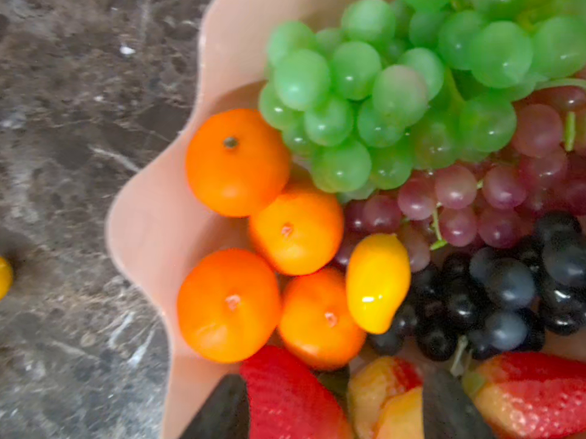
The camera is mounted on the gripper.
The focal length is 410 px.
In the photo, the strawberry @ <541, 396> appears, relative to the fruit bowl @ <164, 229>, more to the right.
Toward the strawberry @ <541, 396>, the fruit bowl @ <164, 229> must move in the image in this vertical direction: down.
